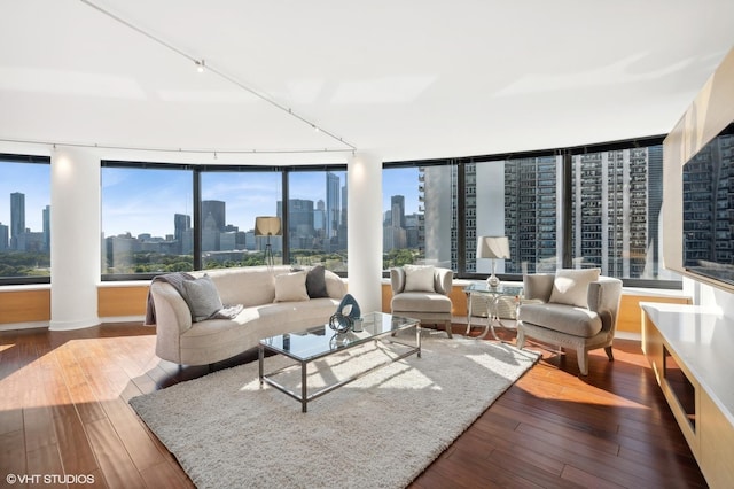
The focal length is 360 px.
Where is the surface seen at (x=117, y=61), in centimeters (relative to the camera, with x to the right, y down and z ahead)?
(-176, -129, 252)

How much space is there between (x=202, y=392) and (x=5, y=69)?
9.26 ft

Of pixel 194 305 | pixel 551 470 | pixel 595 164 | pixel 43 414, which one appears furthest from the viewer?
pixel 595 164

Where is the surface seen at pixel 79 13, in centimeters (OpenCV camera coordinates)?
(-161, -130, 200)

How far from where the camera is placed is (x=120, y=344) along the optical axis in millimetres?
4207

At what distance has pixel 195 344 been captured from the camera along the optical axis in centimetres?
314

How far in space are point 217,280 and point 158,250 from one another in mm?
2533

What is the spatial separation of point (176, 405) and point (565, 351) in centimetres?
375

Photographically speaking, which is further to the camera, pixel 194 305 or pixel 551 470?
pixel 194 305

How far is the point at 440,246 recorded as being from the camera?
18.9 ft

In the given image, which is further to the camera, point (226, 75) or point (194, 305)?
point (194, 305)

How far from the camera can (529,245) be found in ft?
17.2

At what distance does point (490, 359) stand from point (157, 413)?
2.91 metres

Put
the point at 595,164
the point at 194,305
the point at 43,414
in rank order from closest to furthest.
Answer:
the point at 43,414 < the point at 194,305 < the point at 595,164

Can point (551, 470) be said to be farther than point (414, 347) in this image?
No

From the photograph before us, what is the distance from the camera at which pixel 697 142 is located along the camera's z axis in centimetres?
246

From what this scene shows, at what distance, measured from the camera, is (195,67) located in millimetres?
2619

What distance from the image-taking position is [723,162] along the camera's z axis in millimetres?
2014

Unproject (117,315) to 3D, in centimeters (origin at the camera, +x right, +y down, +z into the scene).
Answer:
(-367, 104, 525)

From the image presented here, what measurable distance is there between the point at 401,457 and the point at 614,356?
2.93 metres

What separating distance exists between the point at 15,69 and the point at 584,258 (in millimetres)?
6232

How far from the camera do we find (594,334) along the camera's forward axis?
3.28 metres

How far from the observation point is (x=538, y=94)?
3.09 m
